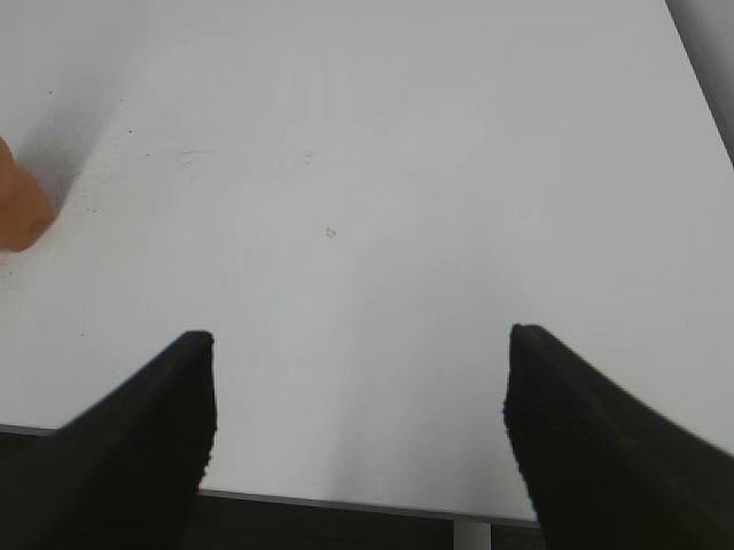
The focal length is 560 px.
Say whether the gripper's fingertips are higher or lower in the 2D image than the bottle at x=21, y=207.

lower

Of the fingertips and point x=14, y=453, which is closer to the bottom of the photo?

point x=14, y=453

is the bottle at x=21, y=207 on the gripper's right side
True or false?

false

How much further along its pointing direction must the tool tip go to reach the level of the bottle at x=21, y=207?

27.5 centimetres

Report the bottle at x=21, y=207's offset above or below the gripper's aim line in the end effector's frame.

down: 6.0 centimetres

